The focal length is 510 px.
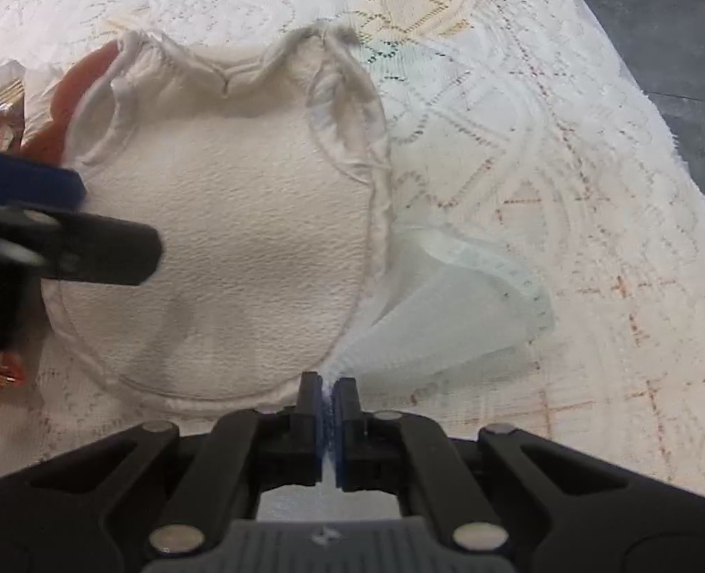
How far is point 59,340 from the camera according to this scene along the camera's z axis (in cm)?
18.0

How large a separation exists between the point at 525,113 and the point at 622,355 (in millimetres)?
138

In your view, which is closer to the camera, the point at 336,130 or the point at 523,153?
the point at 336,130

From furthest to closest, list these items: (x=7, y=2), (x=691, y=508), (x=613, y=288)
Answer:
(x=7, y=2), (x=613, y=288), (x=691, y=508)

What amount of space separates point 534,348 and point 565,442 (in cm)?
4.0

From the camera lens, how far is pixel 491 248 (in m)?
0.213

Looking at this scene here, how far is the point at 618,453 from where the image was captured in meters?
0.172

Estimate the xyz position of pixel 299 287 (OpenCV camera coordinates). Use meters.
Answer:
(-0.018, 0.000, 0.179)

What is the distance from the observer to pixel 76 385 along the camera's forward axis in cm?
18.7

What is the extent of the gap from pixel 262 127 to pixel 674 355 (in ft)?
0.640

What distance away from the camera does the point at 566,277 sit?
209 millimetres

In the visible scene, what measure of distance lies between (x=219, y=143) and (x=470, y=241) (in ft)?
0.359

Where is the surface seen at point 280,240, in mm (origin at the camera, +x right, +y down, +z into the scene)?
(-25, -16, 179)

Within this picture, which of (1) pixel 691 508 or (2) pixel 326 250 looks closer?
(1) pixel 691 508

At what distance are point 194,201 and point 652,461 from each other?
201 mm

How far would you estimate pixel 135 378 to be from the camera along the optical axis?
0.176 meters

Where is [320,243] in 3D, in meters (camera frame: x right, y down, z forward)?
(-0.011, -0.015, 0.180)

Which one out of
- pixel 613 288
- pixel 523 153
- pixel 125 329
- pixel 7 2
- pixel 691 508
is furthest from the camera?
pixel 7 2

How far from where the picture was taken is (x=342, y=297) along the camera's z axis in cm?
17.8

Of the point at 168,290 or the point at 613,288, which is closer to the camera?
the point at 168,290

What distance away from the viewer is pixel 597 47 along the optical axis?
0.958 ft

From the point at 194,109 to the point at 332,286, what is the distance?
89 millimetres

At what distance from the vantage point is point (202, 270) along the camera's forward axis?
0.583ft
